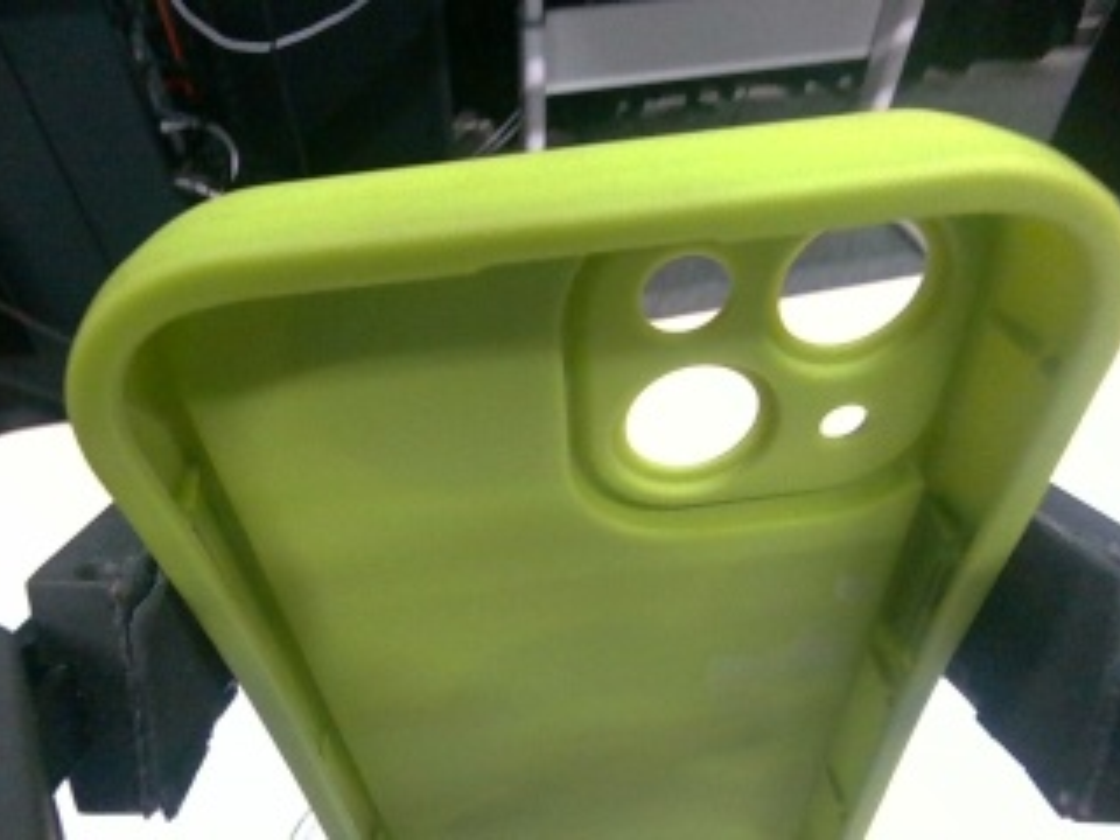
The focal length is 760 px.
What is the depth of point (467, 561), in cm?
7.7
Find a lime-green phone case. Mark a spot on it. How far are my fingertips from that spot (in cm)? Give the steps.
Where the fingertips would meet: at (580, 463), depth ≈ 11.2 cm
Lime-green phone case: at (610, 509), depth ≈ 7.6 cm
Ahead = object depth - fingertip depth = 7.6 - 11.2 = -3.6 cm
Right of the fingertips ≈ 0.0 cm
Down from the fingertips ≈ 0.2 cm
Distance = sqrt(ahead^2 + right^2 + down^2) = sqrt((-3.6)^2 + 0.0^2 + 0.2^2) = 3.6 cm
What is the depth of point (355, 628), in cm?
8.1
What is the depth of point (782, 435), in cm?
7.4
